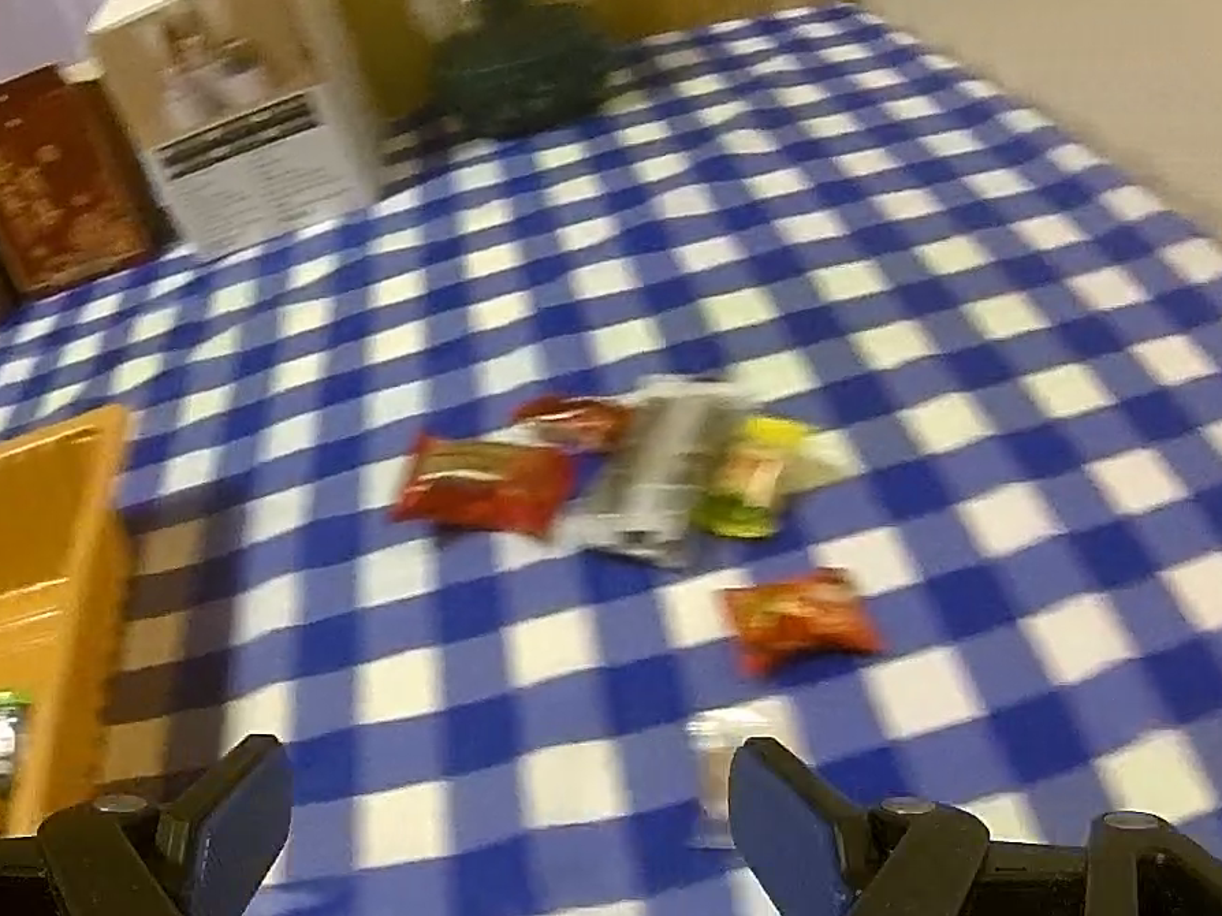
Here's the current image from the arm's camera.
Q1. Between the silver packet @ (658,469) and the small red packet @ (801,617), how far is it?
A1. 83 millimetres.

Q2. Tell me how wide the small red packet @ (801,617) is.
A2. 26 millimetres.

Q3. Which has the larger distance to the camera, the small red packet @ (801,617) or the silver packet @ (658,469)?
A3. The silver packet.

